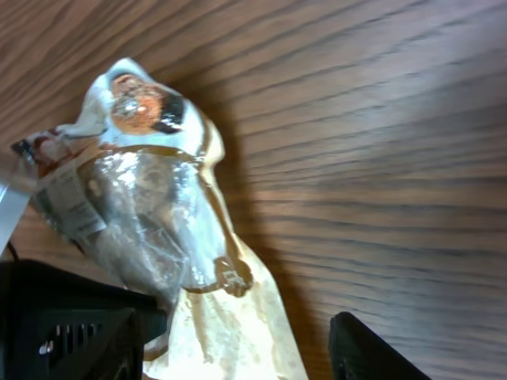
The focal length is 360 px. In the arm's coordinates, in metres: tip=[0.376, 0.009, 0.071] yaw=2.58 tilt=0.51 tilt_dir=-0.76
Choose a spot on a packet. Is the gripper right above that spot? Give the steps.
Packet: pixel (129, 198)
Spot straight below the gripper: (332, 225)
Error right in the image ≈ -0.092 m
Error up in the image ≈ 0.007 m
Image right, in the arm's axes = (cos(yaw), sin(yaw)) = (cos(2.58), sin(2.58)) = (-0.846, 0.533)
Image up, in the arm's axes = (-sin(yaw), cos(yaw)) = (-0.533, -0.846)
Move = error right × image right + error up × image up = -0.092 × (-0.846, 0.533) + 0.007 × (-0.533, -0.846) = (0.074, -0.055) m
New position = tip + move = (0.376, 0.009) + (0.074, -0.055) = (0.450, -0.046) m
Length of the move = √(0.074² + (-0.055)²) = 0.092 m
Lined up (within 0.02 m)? 0.092 ≥ 0.02, so no
